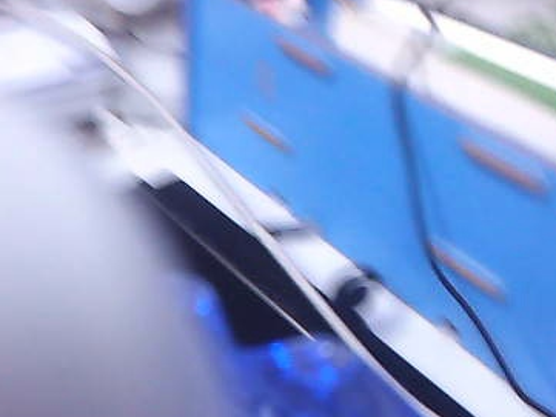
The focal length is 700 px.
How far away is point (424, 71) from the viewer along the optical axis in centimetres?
34.2

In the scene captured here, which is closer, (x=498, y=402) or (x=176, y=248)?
(x=498, y=402)

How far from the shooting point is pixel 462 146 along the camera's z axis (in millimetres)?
317

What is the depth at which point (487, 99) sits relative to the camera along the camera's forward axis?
320 mm

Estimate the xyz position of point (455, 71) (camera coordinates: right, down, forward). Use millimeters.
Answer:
(83, -65, 334)

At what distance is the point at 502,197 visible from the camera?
308 mm

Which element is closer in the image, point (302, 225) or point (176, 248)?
point (176, 248)

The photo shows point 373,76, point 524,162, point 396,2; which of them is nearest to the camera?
point 524,162

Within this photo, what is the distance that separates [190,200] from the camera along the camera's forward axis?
400 millimetres

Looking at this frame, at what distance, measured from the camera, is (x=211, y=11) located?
0.434 m

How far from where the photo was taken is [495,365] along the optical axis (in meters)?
0.335

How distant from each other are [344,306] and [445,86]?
4.60 inches

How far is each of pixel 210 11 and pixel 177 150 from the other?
104mm

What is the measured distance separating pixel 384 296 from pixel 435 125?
3.96 inches

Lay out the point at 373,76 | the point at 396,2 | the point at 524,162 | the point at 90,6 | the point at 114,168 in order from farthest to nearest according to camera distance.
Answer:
1. the point at 90,6
2. the point at 114,168
3. the point at 396,2
4. the point at 373,76
5. the point at 524,162

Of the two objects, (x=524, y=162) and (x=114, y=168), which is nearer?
(x=524, y=162)

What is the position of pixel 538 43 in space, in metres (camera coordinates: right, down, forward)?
(0.131, -0.083, 0.358)

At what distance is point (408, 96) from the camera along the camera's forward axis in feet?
1.094

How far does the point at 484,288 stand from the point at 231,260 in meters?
0.124

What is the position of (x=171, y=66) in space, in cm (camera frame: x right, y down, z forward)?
(-9.2, -12.2, 60.6)

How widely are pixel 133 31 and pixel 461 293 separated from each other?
399 millimetres

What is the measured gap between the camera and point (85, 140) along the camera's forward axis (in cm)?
57.7

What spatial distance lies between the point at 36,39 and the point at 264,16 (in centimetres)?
24.4
